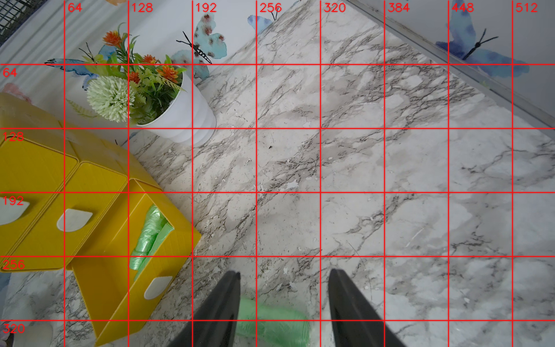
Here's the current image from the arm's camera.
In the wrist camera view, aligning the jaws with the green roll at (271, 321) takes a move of 11 millimetres left and 172 millimetres down.
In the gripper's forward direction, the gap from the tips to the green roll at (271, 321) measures 74 millimetres.
